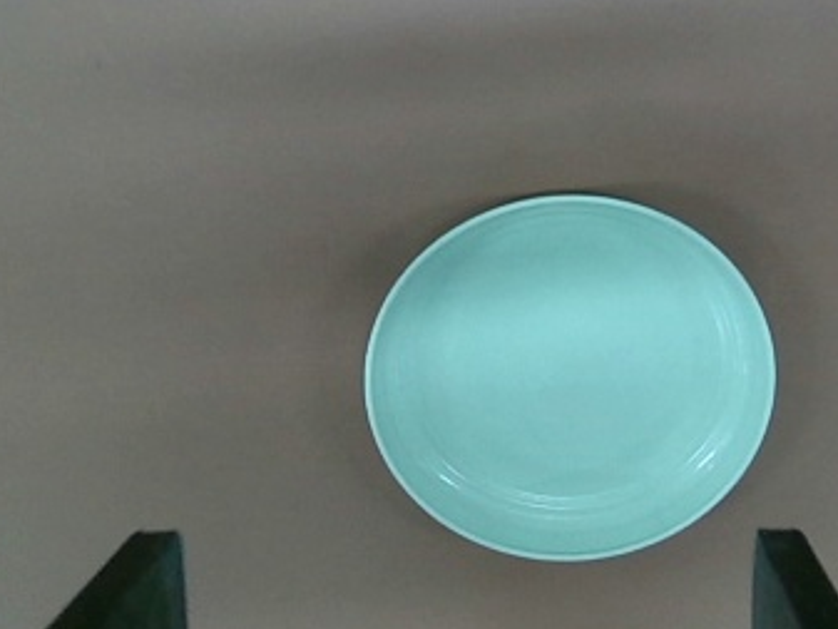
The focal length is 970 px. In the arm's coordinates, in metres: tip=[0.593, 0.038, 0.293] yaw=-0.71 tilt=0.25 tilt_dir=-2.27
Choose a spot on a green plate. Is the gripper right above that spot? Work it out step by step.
Green plate: pixel (570, 361)
Spot straight below the gripper: (506, 108)
Error right in the image: about 0.029 m
Error up in the image: about -0.128 m
Image right, in the arm's axes = (cos(yaw), sin(yaw)) = (cos(-0.71), sin(-0.71)) = (0.758, -0.652)
Image up, in the arm's axes = (-sin(yaw), cos(yaw)) = (0.652, 0.758)
Move = error right * image right + error up * image up = 0.029 * (0.758, -0.652) + (-0.128) * (0.652, 0.758) = (-0.061, -0.116) m
Target = tip + move = (0.593, 0.038) + (-0.061, -0.116) = (0.532, -0.078) m
Distance to move = sqrt((-0.061)^2 + (-0.116)^2) = 0.131 m
Lined up (within 0.02 m)? 0.131 >= 0.02, so no
